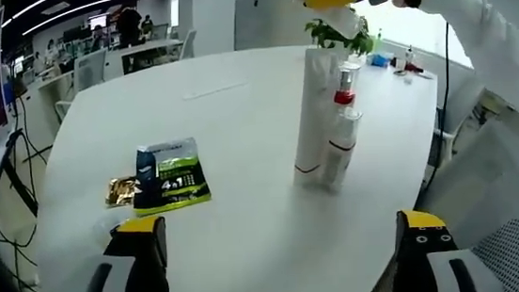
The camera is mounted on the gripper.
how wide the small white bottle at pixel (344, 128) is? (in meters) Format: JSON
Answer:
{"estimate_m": 0.03}
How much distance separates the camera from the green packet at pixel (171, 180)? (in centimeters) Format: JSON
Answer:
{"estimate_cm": 26}
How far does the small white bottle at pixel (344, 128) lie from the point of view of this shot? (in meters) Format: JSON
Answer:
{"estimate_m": 0.22}
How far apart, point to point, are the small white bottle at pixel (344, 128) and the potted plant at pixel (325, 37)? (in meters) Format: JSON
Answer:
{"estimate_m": 0.95}
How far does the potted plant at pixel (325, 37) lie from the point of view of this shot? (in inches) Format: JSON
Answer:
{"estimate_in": 40}
